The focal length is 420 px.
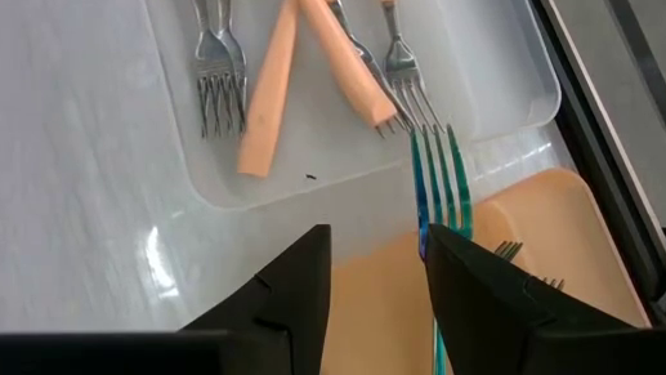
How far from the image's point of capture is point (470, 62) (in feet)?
0.89

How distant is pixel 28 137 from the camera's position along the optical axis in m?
0.23

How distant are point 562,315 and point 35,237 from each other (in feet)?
0.83

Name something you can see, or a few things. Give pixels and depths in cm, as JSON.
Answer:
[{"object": "teal-blue fork", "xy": [437, 205], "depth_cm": 18.9}]

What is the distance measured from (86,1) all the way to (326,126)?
15.8 cm

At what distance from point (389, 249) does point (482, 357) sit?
0.575 feet

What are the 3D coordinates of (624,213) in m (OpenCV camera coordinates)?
(0.188, 0.017, 0.263)

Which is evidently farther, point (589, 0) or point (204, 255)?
point (589, 0)

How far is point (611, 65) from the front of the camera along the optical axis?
4.217 feet

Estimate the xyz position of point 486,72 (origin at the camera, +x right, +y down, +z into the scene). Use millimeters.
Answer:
(100, -75, 269)

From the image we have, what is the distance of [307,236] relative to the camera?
0.10 metres

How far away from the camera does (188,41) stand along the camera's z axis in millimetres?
251

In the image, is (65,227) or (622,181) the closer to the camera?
(65,227)

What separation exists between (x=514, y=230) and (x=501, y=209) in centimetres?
1.5

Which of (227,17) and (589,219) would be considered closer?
(589,219)

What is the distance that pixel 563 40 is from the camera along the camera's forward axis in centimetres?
27.4

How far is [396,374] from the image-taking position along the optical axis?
243 millimetres

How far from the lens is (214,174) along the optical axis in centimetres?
24.5
